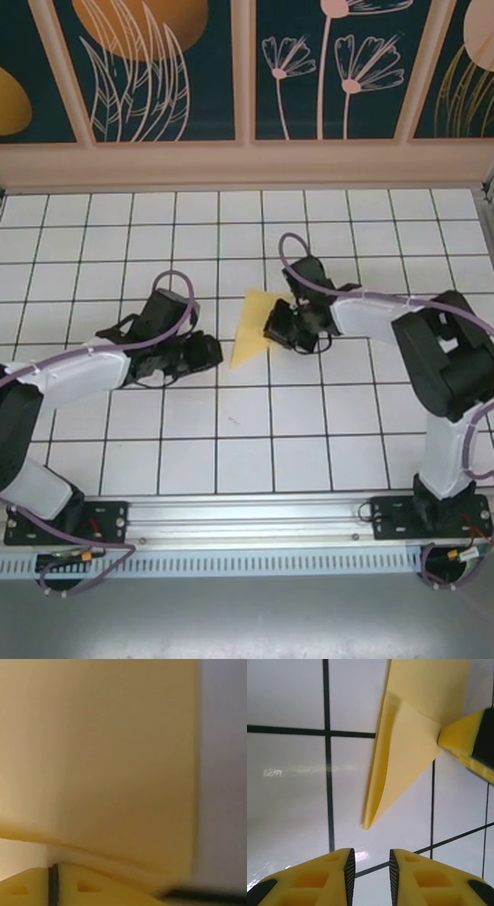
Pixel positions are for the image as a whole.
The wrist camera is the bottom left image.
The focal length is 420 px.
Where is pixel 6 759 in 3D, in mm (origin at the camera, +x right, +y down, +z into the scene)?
(-26, -5, 91)

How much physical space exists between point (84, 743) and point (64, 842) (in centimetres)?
2.5

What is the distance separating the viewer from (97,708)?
0.077 metres

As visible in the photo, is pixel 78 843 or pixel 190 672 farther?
pixel 78 843

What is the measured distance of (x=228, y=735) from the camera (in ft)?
0.230

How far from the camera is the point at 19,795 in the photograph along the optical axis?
93mm

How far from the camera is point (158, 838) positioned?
0.276ft

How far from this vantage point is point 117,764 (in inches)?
3.17

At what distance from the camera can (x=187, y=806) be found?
0.259 feet

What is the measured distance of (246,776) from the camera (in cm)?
7.2

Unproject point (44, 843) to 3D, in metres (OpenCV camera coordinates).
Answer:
(-0.018, 0.014, 0.097)

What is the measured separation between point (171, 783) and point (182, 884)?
0.86 inches

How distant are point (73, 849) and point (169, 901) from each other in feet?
0.074

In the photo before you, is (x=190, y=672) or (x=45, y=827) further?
(x=45, y=827)

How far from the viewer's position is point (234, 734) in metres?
0.070

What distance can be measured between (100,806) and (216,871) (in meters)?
0.025
